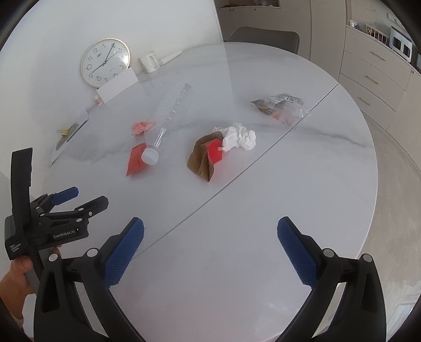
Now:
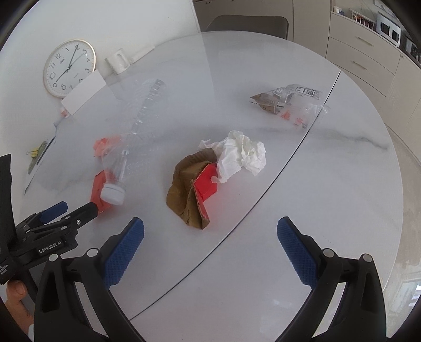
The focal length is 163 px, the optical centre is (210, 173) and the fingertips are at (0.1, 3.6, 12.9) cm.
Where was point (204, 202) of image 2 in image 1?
[213, 164]
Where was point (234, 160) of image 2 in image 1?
[233, 139]
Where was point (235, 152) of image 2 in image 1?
[235, 135]
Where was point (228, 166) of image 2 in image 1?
[229, 142]
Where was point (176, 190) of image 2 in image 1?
[195, 155]
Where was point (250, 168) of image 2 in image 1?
[244, 146]
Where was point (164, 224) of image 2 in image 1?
[183, 178]
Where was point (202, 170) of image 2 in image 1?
[212, 142]
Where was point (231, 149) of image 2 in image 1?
[232, 132]
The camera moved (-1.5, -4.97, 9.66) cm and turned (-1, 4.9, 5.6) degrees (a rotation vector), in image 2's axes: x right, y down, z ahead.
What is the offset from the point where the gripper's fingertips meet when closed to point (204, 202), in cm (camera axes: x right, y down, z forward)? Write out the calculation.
In image 1: (213, 164)
Lens distortion: small
With the camera's turn undone = (213, 164) rotated by (1, -4.9, -5.6) degrees = (198, 162)
Disparity in y = 162 - 202 = -40 px
Pixels from centre = 162 - 173 = -11 px
Depth = (focal length * move down - pixels from centre * move ahead) / disparity = (163 * (-4.97) - (-11) * 9.66) / (-40) = (-810.11 - (-106.26)) / (-40) = -703.85 / (-40) = 17.6 cm
Right of the camera = (x - centre x) * depth / focal length = (204 - 210) * 17.6 / 163 = -0.6 cm
Down from the camera = (y - centre y) * depth / focal length = (202 - 173) * 17.6 / 163 = 3.1 cm
From the fingertips = (right, down, depth) - fingertips = (-0.6, 3.1, 17.6) - (0.1, 3.6, 12.9) = (-0.7, -0.5, 4.7) cm
If I closed now, would that point be between the fingertips? no
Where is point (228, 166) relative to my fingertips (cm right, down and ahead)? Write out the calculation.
In image 1: (229, 142)
Lens distortion: small
With the camera's turn undone = (229, 142) rotated by (1, -4.9, -5.6) degrees = (212, 138)
Disparity in y = 138 - 166 = -28 px
Pixels from centre = 138 - 173 = -35 px
Depth = (focal length * move down - pixels from centre * move ahead) / disparity = (163 * (-4.97) - (-35) * 9.66) / (-28) = (-810.11 - (-338.1)) / (-28) = -472.01 / (-28) = 16.9 cm
Right of the camera = (x - centre x) * depth / focal length = (228 - 210) * 16.9 / 163 = 1.9 cm
Down from the camera = (y - centre y) * depth / focal length = (166 - 173) * 16.9 / 163 = -0.7 cm
From the fingertips = (right, down, depth) - fingertips = (1.9, -0.7, 16.9) - (0.1, 3.6, 12.9) = (1.8, -4.3, 4.0) cm
If I closed now, would that point be between the fingertips? no
